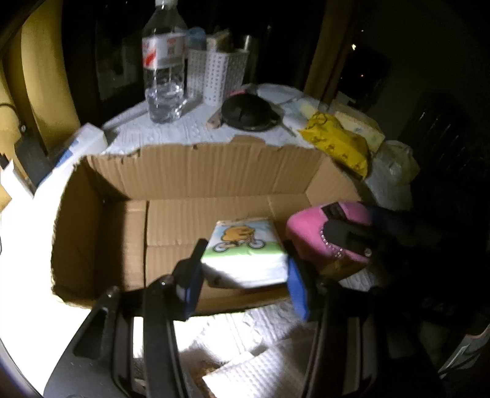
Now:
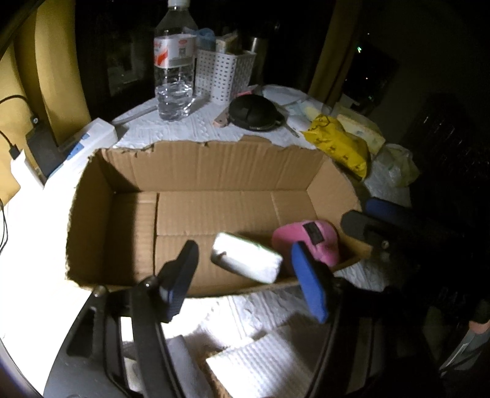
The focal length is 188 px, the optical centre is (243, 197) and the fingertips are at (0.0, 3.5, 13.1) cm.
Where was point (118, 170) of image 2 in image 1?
[105, 178]
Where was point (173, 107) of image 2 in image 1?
[164, 109]
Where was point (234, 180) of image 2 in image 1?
[227, 184]
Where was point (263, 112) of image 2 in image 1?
[257, 111]
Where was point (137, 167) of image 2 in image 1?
[124, 173]
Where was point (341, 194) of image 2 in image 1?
[342, 195]
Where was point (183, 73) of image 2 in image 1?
[173, 74]
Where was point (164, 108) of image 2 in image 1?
[154, 111]
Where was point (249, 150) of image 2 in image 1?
[241, 151]
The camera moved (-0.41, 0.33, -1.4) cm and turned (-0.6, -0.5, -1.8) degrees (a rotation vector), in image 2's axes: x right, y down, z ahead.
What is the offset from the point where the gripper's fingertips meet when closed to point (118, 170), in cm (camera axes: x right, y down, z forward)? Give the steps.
Same point in image 1: (105, 178)
Lens distortion: too large to triangulate
Depth by eye ≈ 16.1 cm
Right of the camera ≈ -13.0 cm
Down from the camera ≈ -2.7 cm
Offset = (right, down, depth) - fingertips = (-13.0, -2.7, 16.1) - (0.0, 3.5, 13.1) = (-13.0, -6.2, 3.0) cm
Between the fingers? no
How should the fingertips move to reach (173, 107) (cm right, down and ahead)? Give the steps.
Same point in image 1: (164, 109)
Lens distortion: too large to triangulate
Depth by eye ≈ 27.5 cm
Right of the camera ≈ -11.9 cm
Down from the camera ≈ -15.1 cm
Offset = (right, down, depth) - fingertips = (-11.9, -15.1, 27.5) - (0.0, 3.5, 13.1) = (-11.9, -18.6, 14.4) cm
Between the fingers? no
